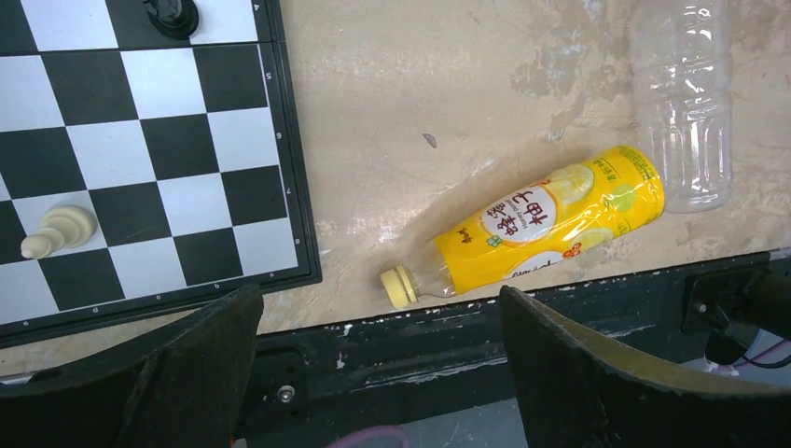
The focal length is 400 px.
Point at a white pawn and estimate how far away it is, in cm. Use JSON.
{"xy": [67, 226], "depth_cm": 21.3}
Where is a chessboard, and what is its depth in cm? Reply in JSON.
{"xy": [149, 131], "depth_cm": 22.5}
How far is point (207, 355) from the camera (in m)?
0.10
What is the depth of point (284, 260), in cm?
27.2
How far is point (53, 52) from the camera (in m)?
0.20
